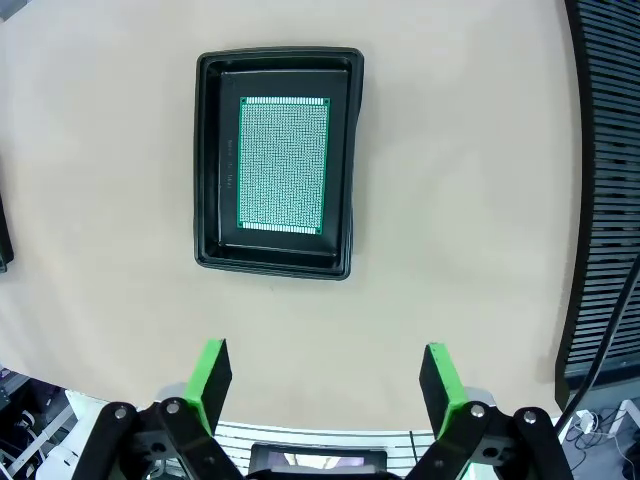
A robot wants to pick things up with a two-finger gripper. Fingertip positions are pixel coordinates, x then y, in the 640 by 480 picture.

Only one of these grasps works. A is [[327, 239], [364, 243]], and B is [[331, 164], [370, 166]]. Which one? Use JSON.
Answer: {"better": "B", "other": "off_balance"}

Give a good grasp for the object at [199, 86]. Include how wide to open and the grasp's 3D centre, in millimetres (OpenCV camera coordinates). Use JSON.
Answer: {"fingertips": [[191, 146], [232, 141]], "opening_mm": 41, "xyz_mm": [-98, -95, 305]}

